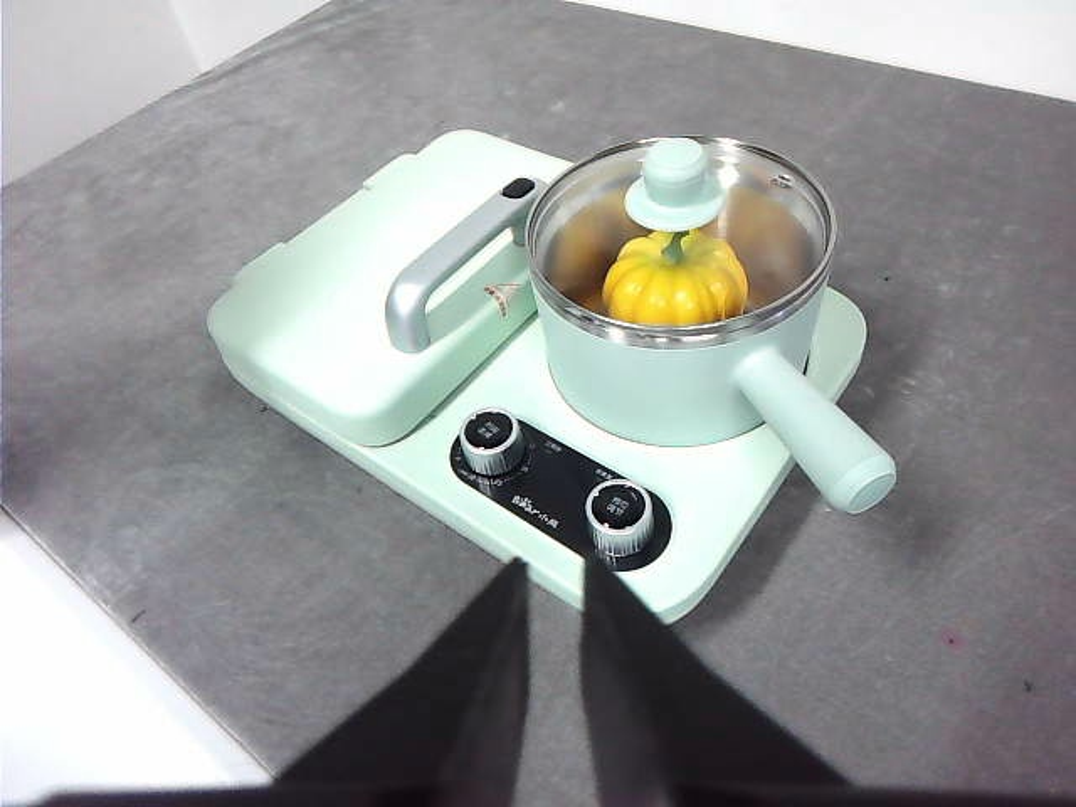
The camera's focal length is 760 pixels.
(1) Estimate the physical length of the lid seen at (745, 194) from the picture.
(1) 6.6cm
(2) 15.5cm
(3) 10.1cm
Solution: 2
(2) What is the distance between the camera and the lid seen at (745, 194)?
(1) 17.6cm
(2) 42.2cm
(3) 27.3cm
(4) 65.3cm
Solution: 2
